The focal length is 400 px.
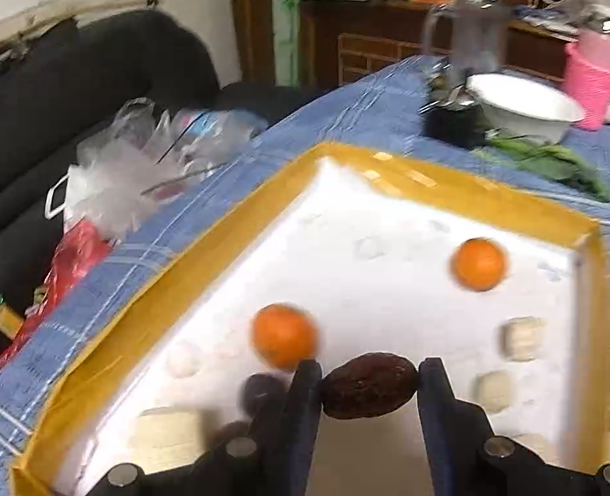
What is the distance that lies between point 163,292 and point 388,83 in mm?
451

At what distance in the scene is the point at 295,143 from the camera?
388 mm

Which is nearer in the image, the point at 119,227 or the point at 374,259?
the point at 374,259

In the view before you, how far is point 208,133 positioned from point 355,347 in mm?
733

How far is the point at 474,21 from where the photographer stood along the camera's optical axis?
1.427 ft

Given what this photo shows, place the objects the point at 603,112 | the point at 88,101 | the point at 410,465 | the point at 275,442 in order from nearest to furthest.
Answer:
the point at 275,442
the point at 410,465
the point at 603,112
the point at 88,101

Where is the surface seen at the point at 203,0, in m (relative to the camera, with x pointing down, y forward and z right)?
(-0.900, 1.243, -0.405)

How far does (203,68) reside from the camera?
1108 mm

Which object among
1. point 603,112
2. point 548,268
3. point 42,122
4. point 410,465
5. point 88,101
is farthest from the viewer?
point 88,101

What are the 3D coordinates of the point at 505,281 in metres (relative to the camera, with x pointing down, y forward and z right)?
(0.022, 0.243, 0.133)

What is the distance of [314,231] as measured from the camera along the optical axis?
0.293 m

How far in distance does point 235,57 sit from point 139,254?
1.388 metres

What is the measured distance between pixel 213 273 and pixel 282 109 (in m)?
0.902

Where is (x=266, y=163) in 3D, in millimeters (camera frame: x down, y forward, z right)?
(-77, 362, -36)

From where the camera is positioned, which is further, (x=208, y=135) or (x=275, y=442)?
(x=208, y=135)

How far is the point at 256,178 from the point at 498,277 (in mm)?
214

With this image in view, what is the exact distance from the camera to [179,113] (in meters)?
0.899

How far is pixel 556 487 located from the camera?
59 mm

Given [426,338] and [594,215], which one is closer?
[426,338]

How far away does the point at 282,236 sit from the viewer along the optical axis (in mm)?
290

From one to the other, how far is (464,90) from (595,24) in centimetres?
24.9

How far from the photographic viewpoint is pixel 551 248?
25.8cm

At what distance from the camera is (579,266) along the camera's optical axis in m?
0.237
